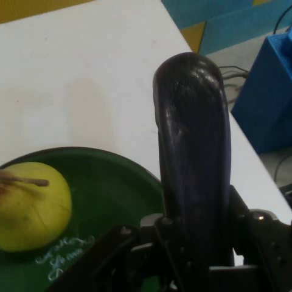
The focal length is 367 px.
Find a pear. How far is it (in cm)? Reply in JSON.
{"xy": [22, 204], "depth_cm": 27.8}
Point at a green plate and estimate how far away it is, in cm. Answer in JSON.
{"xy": [114, 189], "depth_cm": 35.6}
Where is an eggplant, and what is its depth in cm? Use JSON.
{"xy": [195, 158], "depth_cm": 16.2}
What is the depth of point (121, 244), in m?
0.12
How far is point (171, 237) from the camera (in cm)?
12.3
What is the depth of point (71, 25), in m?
0.48
